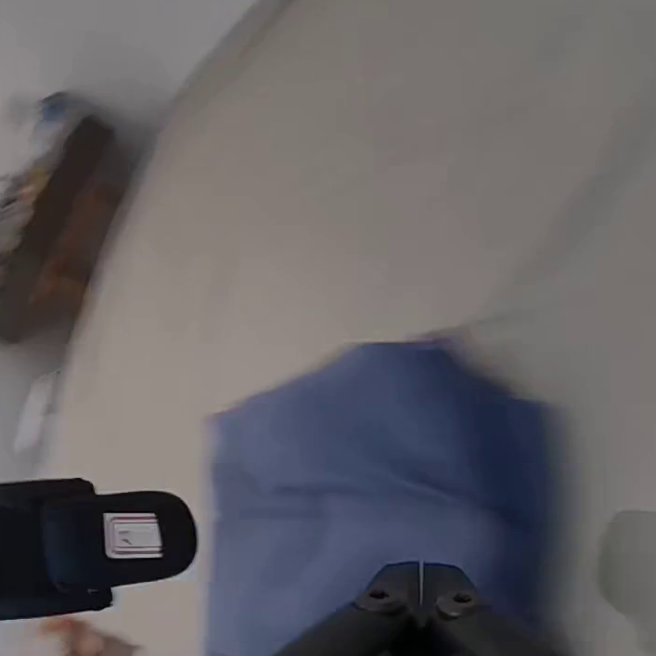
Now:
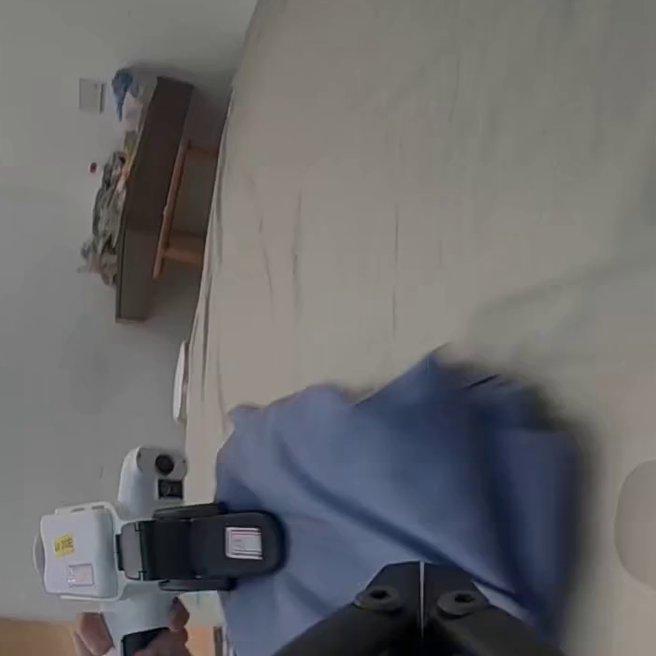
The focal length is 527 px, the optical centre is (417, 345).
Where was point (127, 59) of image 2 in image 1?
[63, 85]
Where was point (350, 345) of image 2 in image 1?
[259, 379]
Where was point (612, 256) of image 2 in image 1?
[486, 323]
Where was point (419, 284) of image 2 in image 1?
[334, 334]
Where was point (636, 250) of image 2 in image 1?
[502, 320]
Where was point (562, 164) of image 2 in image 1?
[461, 262]
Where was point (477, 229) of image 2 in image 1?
[390, 299]
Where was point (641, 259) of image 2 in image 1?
[505, 325]
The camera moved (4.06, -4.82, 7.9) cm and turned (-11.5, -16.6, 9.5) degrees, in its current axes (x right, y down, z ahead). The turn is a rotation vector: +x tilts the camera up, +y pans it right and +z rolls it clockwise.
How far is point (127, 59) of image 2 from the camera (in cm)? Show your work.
In image 1: (63, 85)
Lens distortion: too large to triangulate
Depth ≈ 145.9 cm
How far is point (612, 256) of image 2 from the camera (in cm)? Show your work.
In image 1: (486, 323)
Lens distortion: too large to triangulate
Depth ≈ 17.5 cm
